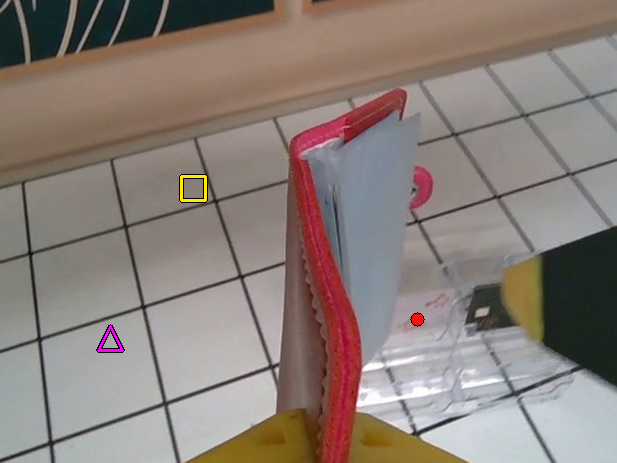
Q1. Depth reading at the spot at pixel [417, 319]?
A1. It's roughly 42.2 centimeters from the lens.

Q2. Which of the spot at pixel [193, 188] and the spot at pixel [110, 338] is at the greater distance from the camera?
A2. The spot at pixel [193, 188] is more distant.

